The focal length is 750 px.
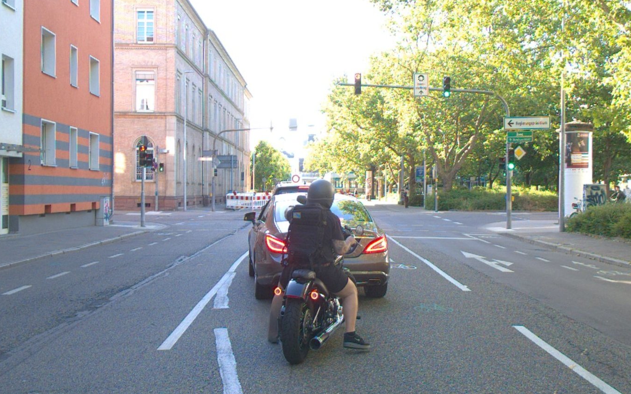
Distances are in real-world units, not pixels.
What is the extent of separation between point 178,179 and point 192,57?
967cm

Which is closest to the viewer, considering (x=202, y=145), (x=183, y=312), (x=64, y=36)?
(x=183, y=312)

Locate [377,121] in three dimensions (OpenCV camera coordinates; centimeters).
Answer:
(589, -680, 7064)

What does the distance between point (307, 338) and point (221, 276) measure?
684 centimetres

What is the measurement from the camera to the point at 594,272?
14.8 metres

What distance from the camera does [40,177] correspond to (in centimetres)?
2323

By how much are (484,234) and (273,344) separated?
20955 mm

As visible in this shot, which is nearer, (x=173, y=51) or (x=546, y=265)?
(x=546, y=265)

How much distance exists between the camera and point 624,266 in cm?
1622

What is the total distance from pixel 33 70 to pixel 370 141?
52007 millimetres

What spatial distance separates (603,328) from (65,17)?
21725mm

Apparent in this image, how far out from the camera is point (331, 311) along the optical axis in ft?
22.6

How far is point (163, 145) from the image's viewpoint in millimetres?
48291

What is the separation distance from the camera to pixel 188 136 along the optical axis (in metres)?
53.2

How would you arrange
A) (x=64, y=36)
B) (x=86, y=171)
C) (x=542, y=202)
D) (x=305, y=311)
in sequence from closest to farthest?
(x=305, y=311)
(x=64, y=36)
(x=86, y=171)
(x=542, y=202)

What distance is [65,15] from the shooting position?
998 inches

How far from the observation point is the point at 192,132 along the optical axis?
55.4m

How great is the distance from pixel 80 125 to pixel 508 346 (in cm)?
2258

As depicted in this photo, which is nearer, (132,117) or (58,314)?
(58,314)

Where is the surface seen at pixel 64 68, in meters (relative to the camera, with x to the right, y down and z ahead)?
(-8.45, -4.14, 25.38)

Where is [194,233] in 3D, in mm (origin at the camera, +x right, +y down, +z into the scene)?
(-4193, 1218, 26010)

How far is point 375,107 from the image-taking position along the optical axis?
70463 mm

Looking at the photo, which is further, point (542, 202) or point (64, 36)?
point (542, 202)
